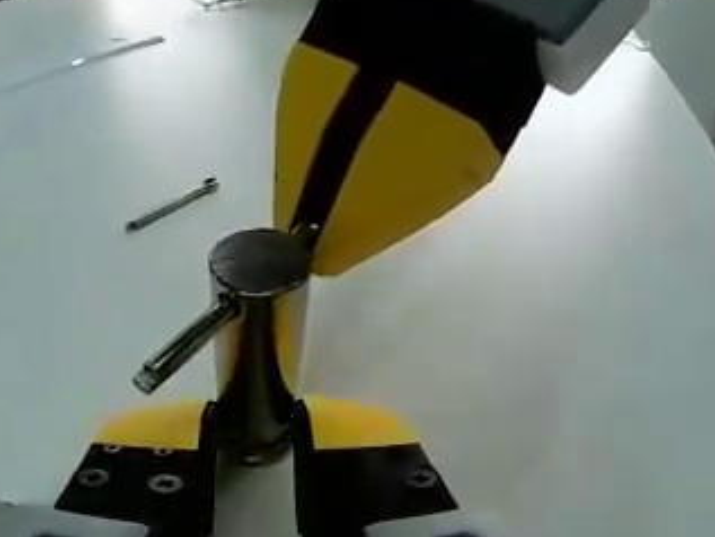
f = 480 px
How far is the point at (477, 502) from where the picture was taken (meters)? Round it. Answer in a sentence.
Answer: The point at (477, 502) lies at roughly 0.12 meters from the camera.
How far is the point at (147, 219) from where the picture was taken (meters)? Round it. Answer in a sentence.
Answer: The point at (147, 219) lies at roughly 0.19 meters from the camera.
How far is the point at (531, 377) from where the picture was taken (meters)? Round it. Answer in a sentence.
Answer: The point at (531, 377) lies at roughly 0.16 meters from the camera.
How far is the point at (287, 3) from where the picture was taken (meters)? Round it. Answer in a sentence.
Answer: The point at (287, 3) lies at roughly 0.63 meters from the camera.
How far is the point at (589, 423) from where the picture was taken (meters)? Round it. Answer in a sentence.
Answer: The point at (589, 423) lies at roughly 0.15 meters from the camera.
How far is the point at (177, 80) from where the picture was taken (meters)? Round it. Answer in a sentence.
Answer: The point at (177, 80) lies at roughly 0.33 meters from the camera.
